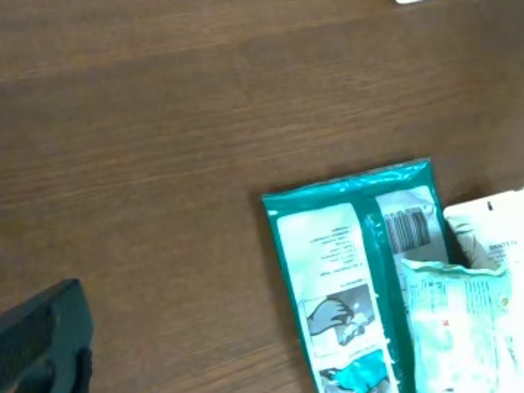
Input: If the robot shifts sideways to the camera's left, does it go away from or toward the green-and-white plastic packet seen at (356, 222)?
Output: away from
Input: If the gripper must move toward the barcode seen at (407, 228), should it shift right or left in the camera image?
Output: right
